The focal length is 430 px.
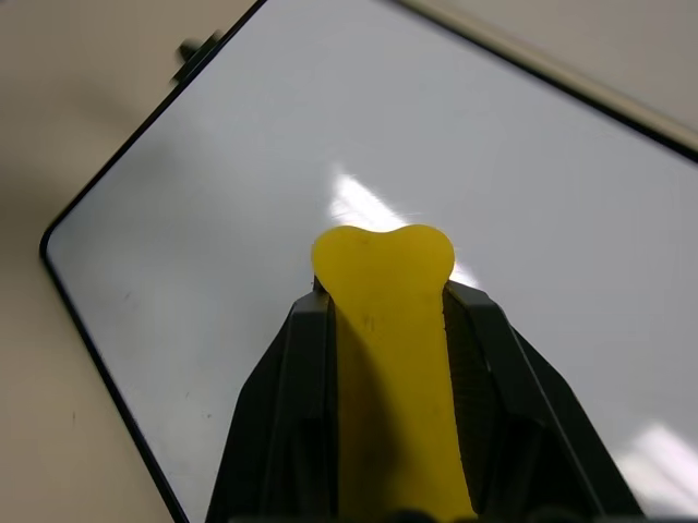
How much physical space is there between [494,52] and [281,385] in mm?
123

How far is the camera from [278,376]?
0.07 m

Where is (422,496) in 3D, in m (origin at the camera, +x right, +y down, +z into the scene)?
(0.015, 0.044, 0.080)

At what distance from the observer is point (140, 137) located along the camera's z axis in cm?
16.6

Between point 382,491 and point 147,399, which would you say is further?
point 147,399

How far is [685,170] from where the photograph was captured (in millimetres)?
111

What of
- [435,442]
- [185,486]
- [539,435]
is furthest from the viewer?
[185,486]

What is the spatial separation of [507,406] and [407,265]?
0.144ft

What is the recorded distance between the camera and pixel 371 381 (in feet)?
0.29

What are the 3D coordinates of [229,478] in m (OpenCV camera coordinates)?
(-0.015, 0.029, 0.057)

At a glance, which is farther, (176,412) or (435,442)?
(176,412)

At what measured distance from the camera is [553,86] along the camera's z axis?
0.417ft

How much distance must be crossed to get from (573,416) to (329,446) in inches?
1.43

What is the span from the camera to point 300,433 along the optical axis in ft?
0.20

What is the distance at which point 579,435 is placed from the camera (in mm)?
60

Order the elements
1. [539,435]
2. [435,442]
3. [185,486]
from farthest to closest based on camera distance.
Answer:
[185,486] → [435,442] → [539,435]

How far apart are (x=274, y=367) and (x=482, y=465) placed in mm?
38

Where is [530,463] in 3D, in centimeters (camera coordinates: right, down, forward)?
(2.8, 3.0, 6.3)

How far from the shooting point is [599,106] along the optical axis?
0.12 metres

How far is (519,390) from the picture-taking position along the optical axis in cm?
6.5

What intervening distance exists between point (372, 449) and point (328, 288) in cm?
3.5

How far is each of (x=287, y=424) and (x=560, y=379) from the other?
4.3 centimetres

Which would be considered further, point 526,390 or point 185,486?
point 185,486
